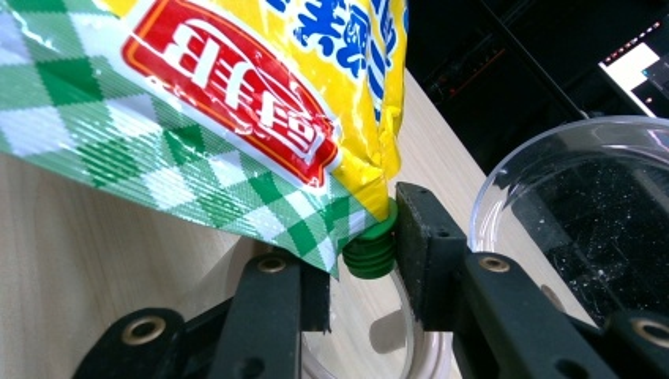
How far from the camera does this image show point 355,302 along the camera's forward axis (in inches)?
9.00

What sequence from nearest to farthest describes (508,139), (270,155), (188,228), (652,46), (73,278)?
(270,155) < (73,278) < (188,228) < (652,46) < (508,139)

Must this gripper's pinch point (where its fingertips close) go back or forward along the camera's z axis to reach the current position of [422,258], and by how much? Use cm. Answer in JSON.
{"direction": "back", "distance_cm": 3.6}

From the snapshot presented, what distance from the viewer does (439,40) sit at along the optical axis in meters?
1.60

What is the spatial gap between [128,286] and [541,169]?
18.1cm

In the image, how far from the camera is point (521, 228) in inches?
5.21

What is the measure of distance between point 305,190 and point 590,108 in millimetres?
1970

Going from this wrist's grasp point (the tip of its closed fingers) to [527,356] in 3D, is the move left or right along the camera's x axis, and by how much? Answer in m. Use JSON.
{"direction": "right", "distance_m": 0.018}

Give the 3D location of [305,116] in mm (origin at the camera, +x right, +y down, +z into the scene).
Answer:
(-5, -14, 65)

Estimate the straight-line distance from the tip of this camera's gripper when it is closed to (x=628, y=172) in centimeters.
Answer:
9.5

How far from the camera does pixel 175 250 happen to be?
17.6 centimetres

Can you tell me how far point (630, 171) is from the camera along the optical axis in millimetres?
118

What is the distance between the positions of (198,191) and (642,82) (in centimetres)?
174.1

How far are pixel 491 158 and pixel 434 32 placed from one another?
2.326ft

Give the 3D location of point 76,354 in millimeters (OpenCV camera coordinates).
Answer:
(-99, 63, 131)

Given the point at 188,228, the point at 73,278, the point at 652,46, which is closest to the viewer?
the point at 73,278

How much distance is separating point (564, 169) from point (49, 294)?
0.21m

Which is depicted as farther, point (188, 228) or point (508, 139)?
point (508, 139)

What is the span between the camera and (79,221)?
0.16 meters

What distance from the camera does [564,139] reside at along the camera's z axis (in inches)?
4.85

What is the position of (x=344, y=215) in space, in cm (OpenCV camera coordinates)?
(0.3, 0.6, 8.0)

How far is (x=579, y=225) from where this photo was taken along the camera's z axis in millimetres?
129

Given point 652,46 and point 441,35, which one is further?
point 441,35

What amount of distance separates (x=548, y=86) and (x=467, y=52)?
930mm

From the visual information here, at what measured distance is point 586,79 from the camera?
1392 mm

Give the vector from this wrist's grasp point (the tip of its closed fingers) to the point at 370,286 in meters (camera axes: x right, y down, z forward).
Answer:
(0.017, 0.063, 0.132)

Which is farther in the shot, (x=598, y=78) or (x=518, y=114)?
(x=518, y=114)
